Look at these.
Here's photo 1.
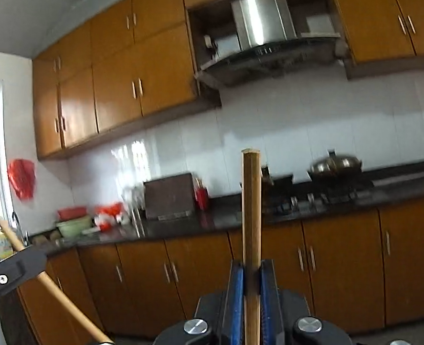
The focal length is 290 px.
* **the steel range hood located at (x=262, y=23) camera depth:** 158 cm
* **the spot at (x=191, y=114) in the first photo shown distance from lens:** 209 cm
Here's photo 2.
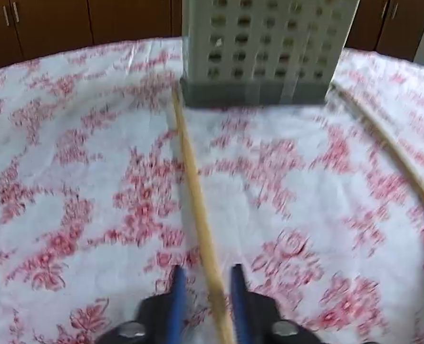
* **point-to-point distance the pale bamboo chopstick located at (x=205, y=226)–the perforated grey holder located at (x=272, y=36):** 14 cm
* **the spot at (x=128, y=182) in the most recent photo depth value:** 17 cm
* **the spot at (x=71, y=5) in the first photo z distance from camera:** 206 cm
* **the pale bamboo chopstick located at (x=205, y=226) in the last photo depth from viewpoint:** 15 cm
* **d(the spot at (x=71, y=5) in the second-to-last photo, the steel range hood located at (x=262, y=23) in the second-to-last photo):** 171 cm
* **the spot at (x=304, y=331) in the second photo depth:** 7 cm
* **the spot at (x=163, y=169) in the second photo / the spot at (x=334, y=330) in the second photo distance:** 13 cm
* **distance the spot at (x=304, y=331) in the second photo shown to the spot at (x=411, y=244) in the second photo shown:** 13 cm
